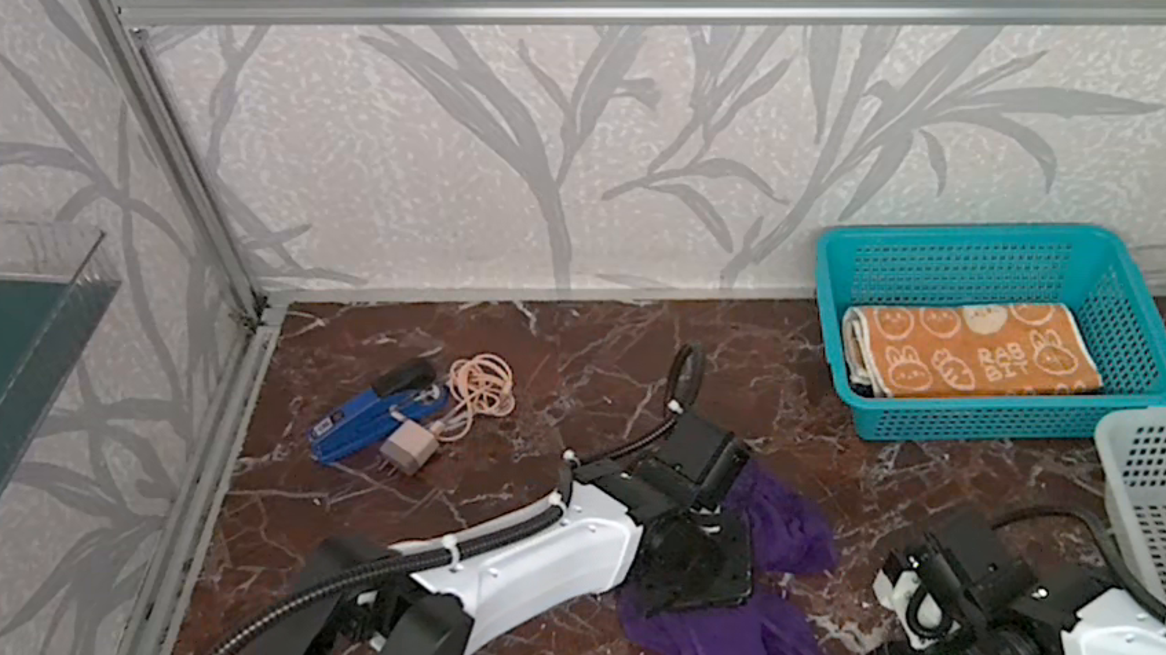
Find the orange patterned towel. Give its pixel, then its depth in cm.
(899, 350), 114.0 cm
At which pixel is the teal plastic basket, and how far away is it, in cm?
(1088, 269), 119.5 cm
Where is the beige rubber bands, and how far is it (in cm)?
(481, 384), 114.7 cm
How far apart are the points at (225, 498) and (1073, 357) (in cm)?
94.0
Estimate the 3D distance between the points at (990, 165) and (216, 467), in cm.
93.2
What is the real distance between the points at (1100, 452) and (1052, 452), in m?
0.126
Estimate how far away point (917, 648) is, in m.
0.809
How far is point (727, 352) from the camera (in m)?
1.201
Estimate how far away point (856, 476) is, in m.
1.087
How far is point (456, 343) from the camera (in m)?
1.210
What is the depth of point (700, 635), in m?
0.920
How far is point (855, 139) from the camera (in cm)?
113.0
